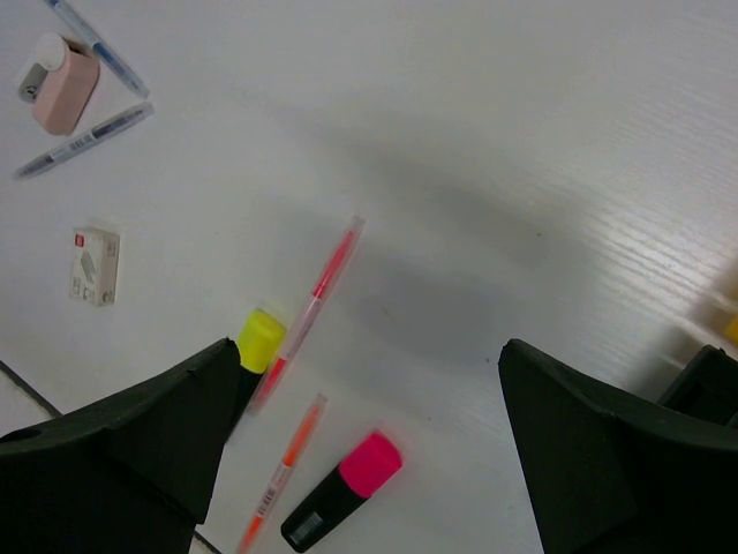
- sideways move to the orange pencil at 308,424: Left: 1.6 inches.
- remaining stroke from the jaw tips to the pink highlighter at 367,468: 0.5 inches.
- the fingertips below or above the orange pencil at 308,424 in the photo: Above.
